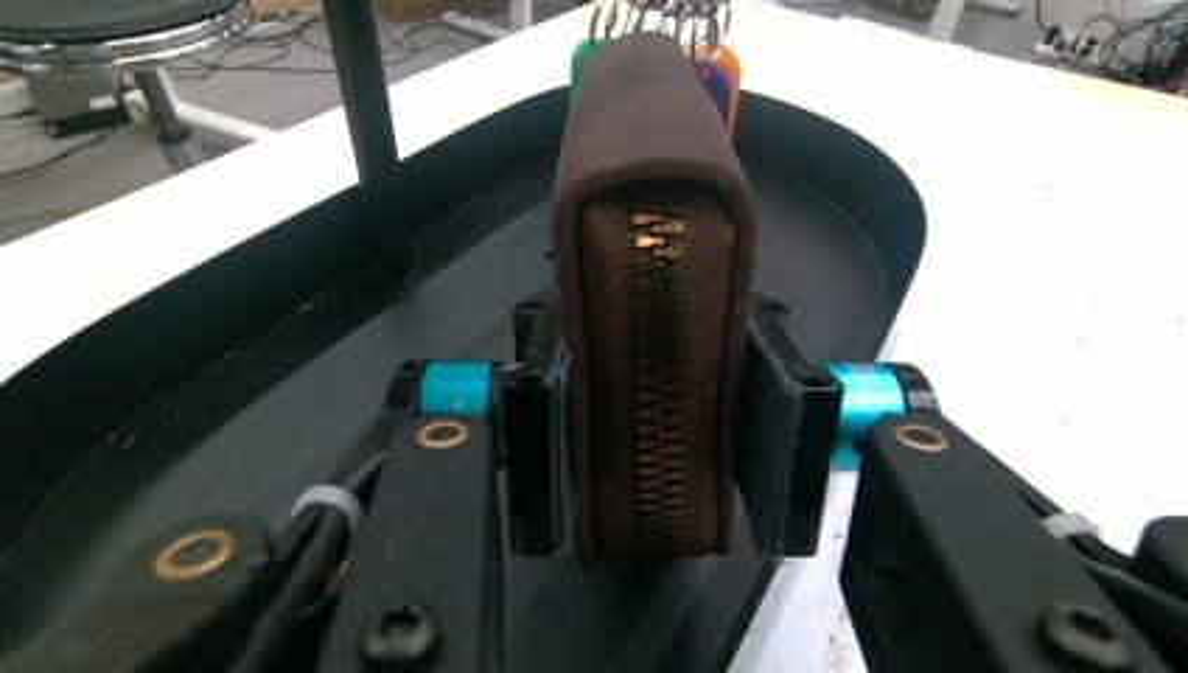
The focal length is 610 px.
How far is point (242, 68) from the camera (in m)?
1.805
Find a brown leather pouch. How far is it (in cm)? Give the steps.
Pixel: (654, 203)
Edge pixels: (561, 298), (746, 298)
Span in the image = 746 − 561 = 185 px
Actual span ≈ 2.5 cm
Distance from the camera = focal length × actual span / span in the image = 610 × 2.5 / 185 = 8.2 cm
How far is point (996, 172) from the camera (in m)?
0.275
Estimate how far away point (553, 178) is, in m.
0.246
